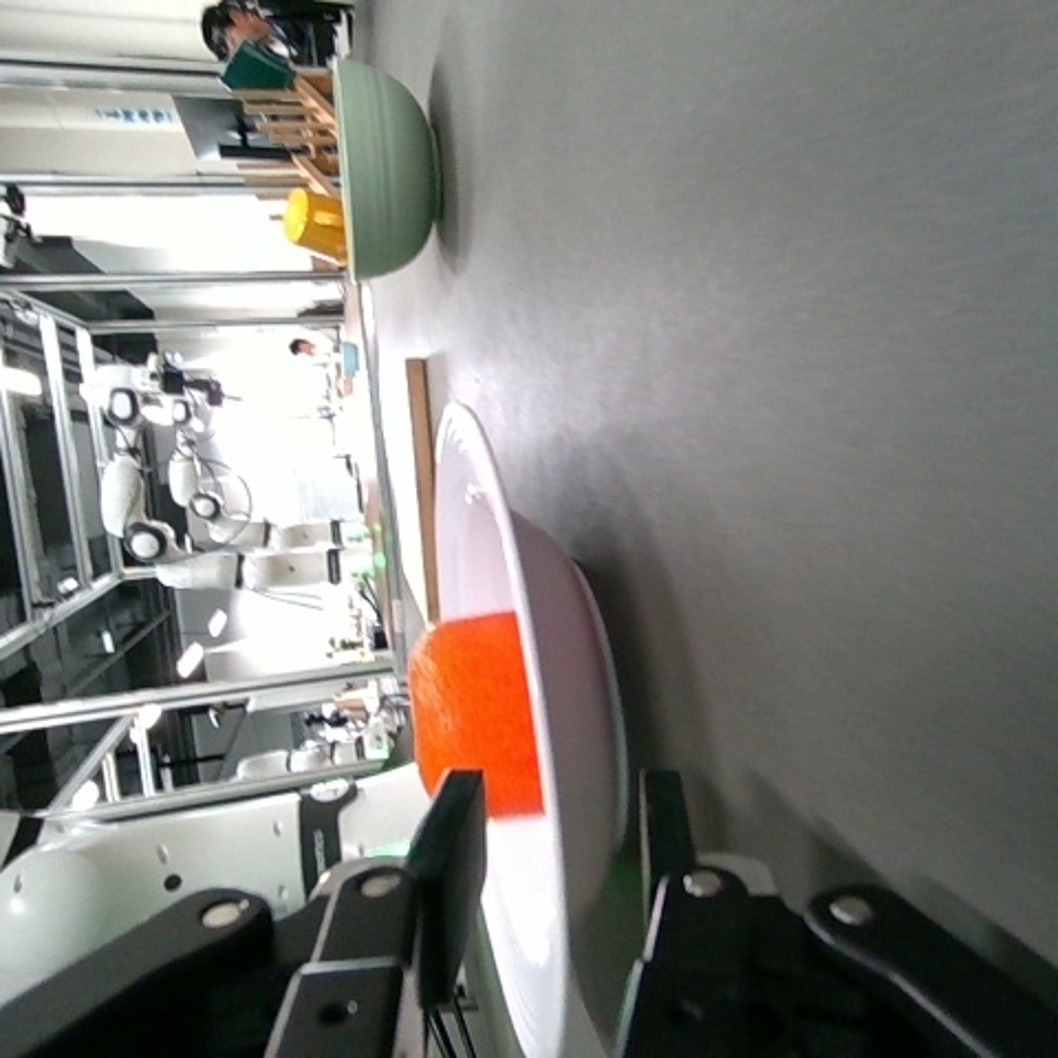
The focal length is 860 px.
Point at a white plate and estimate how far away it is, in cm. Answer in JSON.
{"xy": [578, 706], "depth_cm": 22.0}
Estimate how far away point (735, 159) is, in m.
0.156
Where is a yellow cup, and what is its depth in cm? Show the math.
Pixel: (314, 221)
Edges: (310, 251), (328, 196)
Apparent span = sqrt((328 - 310)^2 + (251 - 196)^2) = 58 px
True span ≈ 6.5 cm
Distance = focal length * true span / apparent span = 860 * 6.5 / 58 = 96.4 cm
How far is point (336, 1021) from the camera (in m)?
0.085
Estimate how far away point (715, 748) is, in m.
0.193
